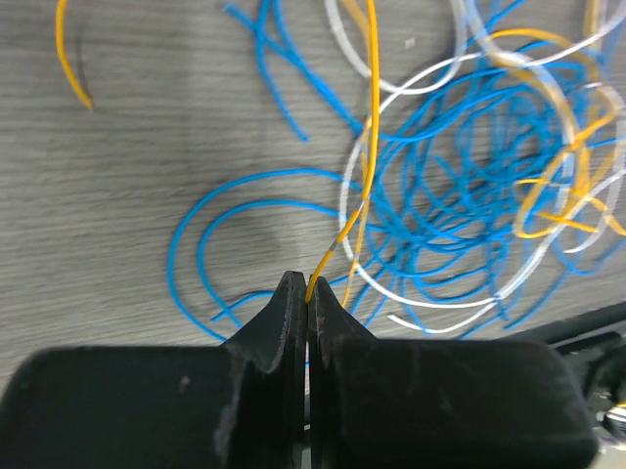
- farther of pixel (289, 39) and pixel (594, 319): pixel (594, 319)
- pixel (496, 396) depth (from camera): 3 centimeters
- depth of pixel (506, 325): 26 centimeters
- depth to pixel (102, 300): 14 centimeters
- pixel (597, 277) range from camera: 28 centimeters
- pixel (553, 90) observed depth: 19 centimeters
